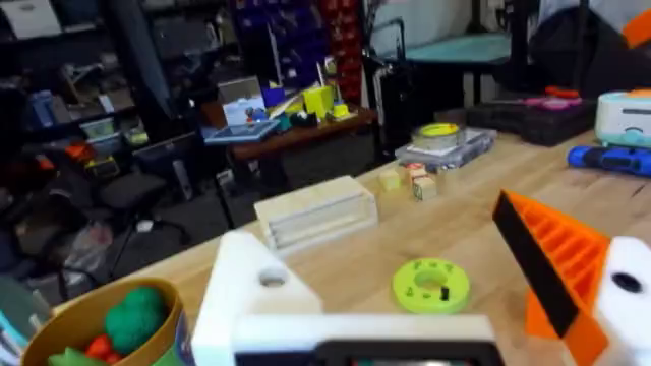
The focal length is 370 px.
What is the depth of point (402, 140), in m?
2.831
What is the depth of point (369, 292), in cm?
46.9
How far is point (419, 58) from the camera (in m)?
2.285
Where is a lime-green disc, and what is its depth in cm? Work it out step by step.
Position in the image: (430, 280)
Edges: (393, 286), (469, 286)
Size in the image = 469 - 393 = 76 px
Physical size ~ 8.6 cm
Distance from the camera = focal length * physical size / size in the image = 370 * 8.6 / 76 = 41.9 cm
